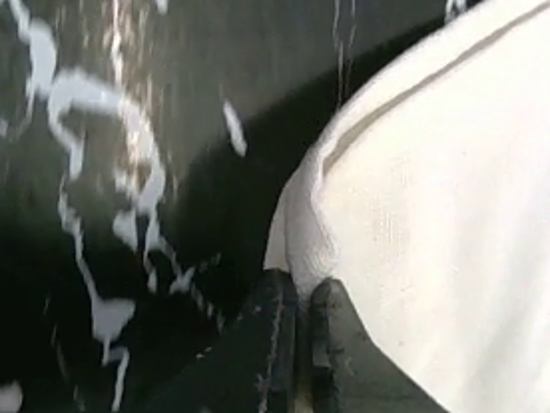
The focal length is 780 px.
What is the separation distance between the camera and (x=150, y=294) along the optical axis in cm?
13.7

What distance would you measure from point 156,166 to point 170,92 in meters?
0.013

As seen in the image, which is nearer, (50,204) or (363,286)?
(50,204)

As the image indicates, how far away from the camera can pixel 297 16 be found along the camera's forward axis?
14.6 cm

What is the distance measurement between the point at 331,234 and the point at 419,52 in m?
0.044

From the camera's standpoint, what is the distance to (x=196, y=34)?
13.1 cm

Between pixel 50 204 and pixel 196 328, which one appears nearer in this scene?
pixel 50 204

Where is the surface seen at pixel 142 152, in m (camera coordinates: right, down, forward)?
(-0.022, -0.009, 0.129)

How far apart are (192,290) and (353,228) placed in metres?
0.043

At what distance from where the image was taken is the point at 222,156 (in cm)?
14.1

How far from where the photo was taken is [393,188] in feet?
0.577

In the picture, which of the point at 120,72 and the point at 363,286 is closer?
the point at 120,72

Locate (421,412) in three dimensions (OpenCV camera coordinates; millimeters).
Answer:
(16, 23, 85)

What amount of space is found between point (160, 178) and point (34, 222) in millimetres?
23

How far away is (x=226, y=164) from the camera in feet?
0.465

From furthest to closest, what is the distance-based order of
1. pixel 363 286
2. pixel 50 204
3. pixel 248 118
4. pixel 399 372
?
1. pixel 363 286
2. pixel 248 118
3. pixel 50 204
4. pixel 399 372

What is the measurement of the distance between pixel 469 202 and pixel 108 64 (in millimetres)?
109

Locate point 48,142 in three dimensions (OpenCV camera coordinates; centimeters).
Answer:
(-3.4, -1.0, 11.8)

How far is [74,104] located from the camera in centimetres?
11.9

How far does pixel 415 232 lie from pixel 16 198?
100 millimetres

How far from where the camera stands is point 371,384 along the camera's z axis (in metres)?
0.093

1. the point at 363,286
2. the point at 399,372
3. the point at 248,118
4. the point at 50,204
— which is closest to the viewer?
the point at 399,372

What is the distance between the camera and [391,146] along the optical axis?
0.172 m
